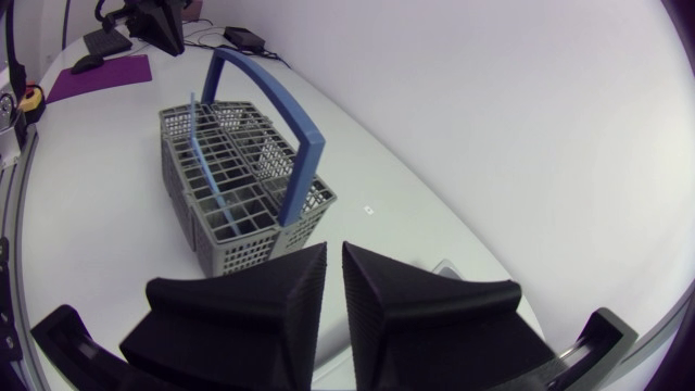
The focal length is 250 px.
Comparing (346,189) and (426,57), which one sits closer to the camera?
(346,189)

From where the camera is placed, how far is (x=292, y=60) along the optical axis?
912 millimetres

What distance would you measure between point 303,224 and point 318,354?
0.162 metres

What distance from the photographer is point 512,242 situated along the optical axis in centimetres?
53.3

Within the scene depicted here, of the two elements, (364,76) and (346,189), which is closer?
(346,189)

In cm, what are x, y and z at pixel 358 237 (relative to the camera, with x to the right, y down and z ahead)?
(3.6, 9.3, 41.5)

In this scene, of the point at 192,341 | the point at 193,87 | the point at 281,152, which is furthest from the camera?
the point at 193,87

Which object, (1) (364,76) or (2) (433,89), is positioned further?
(1) (364,76)

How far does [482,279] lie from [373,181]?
1.143 ft

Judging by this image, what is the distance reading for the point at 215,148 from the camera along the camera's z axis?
0.251 meters

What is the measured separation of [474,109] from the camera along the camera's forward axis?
0.534m

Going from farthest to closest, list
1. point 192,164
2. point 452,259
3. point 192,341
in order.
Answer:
point 452,259, point 192,164, point 192,341

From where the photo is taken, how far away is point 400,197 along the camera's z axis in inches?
22.02

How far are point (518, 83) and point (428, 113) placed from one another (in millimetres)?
265

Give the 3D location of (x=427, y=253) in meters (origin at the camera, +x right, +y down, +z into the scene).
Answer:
(0.178, 0.140, 0.455)

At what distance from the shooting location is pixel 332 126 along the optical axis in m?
0.675

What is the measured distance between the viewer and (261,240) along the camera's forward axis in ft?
0.688

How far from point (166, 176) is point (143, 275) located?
0.138 metres

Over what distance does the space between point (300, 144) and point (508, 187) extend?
1.880 feet

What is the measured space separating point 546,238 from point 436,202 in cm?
33.8

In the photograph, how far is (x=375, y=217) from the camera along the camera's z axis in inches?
18.51

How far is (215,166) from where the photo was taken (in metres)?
0.232

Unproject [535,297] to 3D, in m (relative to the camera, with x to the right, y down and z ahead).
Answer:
(0.580, 0.334, 0.489)
